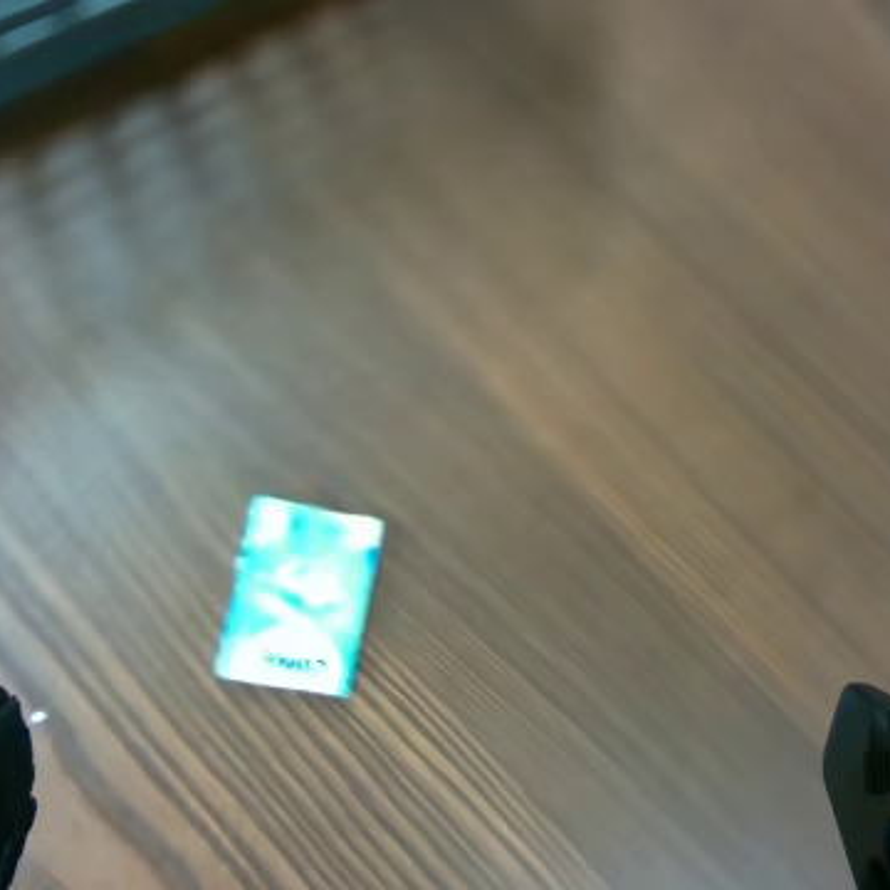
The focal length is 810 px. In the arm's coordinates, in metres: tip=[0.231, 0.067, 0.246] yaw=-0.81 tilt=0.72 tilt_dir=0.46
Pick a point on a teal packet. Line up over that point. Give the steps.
Teal packet: pixel (297, 594)
Spot straight below the gripper: (275, 658)
Gap right in the image ≈ 0.008 m
Gap up in the image ≈ 0.026 m
Image right, in the arm's axes = (cos(yaw), sin(yaw)) = (cos(-0.81), sin(-0.81)) = (0.689, -0.724)
Image up, in the arm's axes = (-sin(yaw), cos(yaw)) = (0.724, 0.689)
Move = gap right × image right + gap up × image up = 0.008 × (0.689, -0.724) + 0.026 × (0.724, 0.689) = (0.024, 0.012) m
Target = tip + move = (0.231, 0.067) + (0.024, 0.012) = (0.255, 0.079) m
Distance to move = √(0.024² + 0.012²) = 0.027 m
Already lined up (within 0.02 m)? 0.027 ≥ 0.02, so no
